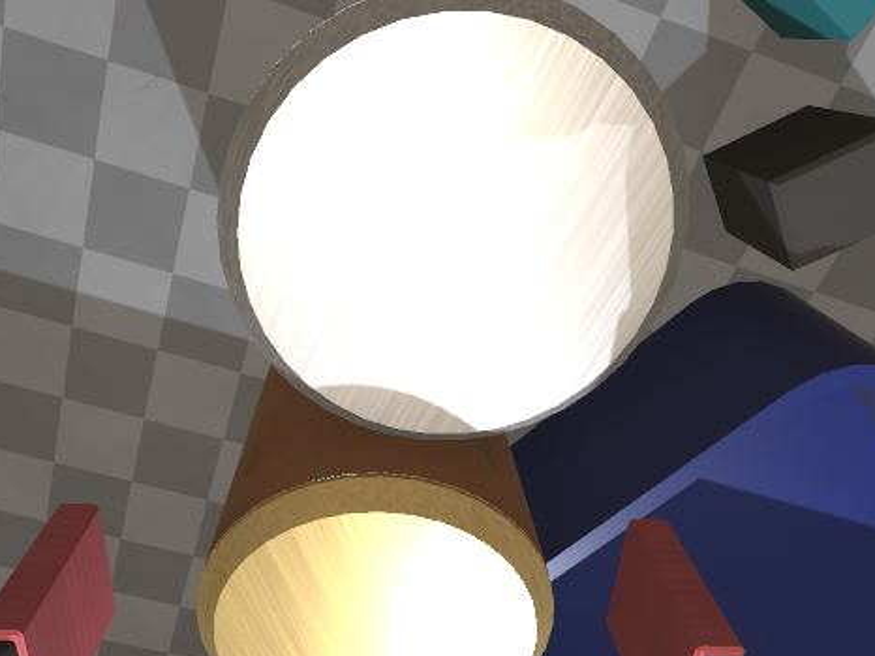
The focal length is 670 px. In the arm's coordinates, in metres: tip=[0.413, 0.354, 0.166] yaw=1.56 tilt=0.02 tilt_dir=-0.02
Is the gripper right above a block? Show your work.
Block: pixel (812, 183)
Where the gripper would land: (371, 337)
Offset right in the picture ≈ 0.109 m
Offset up in the picture ≈ 0.062 m
Picture right, in the arm's axes = (cos(yaw), sin(yaw)) = (cos(1.56), sin(1.56)) = (0.011, 1.000)
Picture up, in the arm's axes = (-sin(yaw), cos(yaw)) = (-1.000, 0.011)
Move = offset right * picture right + offset up * picture up = 0.109 * (0.011, 1.000) + 0.062 * (-1.000, 0.011) = (-0.061, 0.110) m
Target = tip + move = (0.413, 0.354) + (-0.061, 0.110) = (0.352, 0.464) m
Distance to move = sqrt((-0.061)^2 + 0.110^2) = 0.126 m
Lined up (within 0.02 m)? 0.126 >= 0.02, so no
